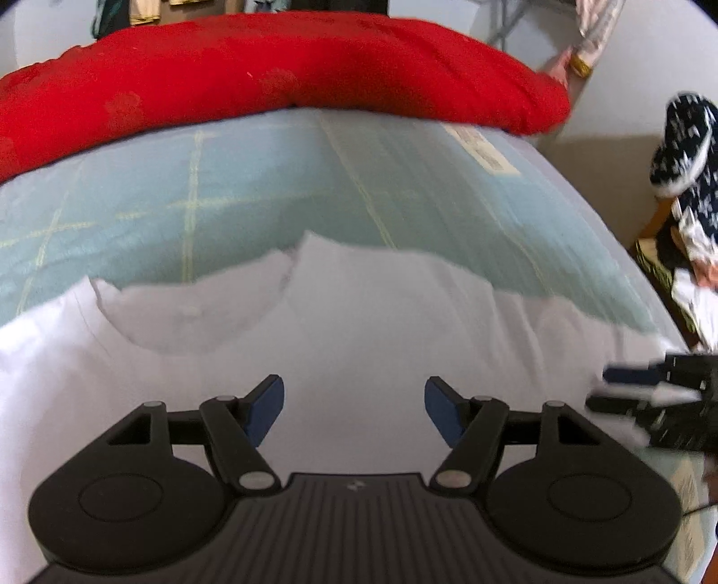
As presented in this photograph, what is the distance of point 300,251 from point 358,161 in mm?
164

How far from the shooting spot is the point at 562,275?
303mm

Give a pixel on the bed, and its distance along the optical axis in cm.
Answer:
(269, 189), 28.1 cm

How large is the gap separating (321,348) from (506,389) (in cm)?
12.4

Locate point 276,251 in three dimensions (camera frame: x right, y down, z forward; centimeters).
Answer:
(-5.7, -3.7, 23.0)

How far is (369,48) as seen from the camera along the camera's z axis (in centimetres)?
36.4

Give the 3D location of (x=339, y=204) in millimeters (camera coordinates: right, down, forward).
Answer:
(-15, -87, 285)

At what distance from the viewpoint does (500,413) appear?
0.286ft

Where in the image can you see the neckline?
(189, 324)

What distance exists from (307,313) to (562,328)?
0.702 ft

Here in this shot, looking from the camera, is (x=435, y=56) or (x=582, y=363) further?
(x=435, y=56)

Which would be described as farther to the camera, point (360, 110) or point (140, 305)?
point (360, 110)

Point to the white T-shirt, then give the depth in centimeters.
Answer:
(359,342), 20.1 centimeters

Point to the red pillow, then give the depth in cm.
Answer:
(278, 77), 33.1 cm

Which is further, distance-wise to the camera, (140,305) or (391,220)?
(391,220)

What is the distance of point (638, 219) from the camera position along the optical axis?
3.158 feet

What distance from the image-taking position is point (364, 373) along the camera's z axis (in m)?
0.190

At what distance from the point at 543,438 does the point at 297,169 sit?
307mm

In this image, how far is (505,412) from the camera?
3.47 inches

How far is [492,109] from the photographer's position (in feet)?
1.529

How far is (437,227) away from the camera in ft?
0.970
